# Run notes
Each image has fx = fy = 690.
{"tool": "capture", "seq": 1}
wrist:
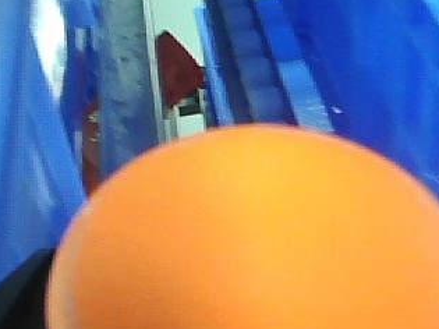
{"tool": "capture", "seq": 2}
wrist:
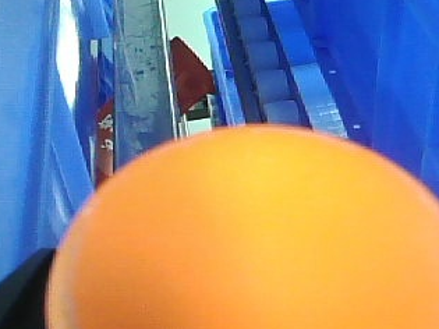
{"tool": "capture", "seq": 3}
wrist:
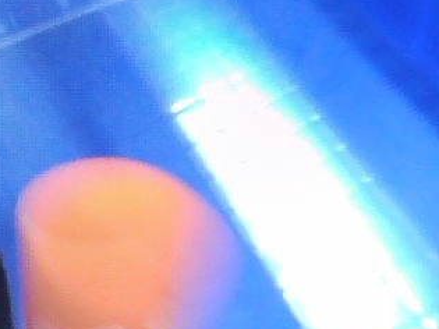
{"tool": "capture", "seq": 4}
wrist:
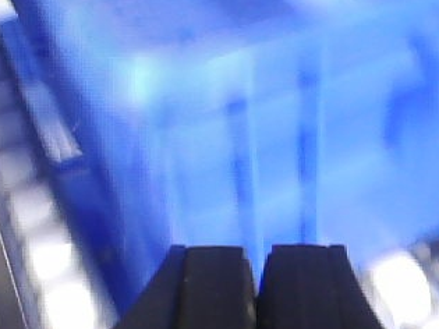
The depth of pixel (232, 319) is ninety-five millimetres.
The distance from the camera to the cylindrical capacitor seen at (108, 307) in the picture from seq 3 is two hundred fifteen millimetres.
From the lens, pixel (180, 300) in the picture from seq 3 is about two hundred thirty-four millimetres away.
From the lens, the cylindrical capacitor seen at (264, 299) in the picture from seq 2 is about seventy-three millimetres away.
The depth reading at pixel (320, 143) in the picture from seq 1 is ninety-three millimetres.
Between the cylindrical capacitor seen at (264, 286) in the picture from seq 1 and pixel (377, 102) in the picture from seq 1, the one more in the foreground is the cylindrical capacitor seen at (264, 286) in the picture from seq 1.
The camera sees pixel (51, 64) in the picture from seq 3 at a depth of three hundred fifty-three millimetres.
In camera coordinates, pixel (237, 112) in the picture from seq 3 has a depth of three hundred fifty millimetres.
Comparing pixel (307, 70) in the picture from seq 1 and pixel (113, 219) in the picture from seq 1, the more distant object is pixel (307, 70) in the picture from seq 1.
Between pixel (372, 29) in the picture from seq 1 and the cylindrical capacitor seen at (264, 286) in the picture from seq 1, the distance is two hundred fifty millimetres.
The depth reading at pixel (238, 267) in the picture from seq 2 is seventy-six millimetres.
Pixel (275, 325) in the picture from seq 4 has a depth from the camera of ninety-four millimetres.
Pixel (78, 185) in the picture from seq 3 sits two hundred forty-seven millimetres from the camera.
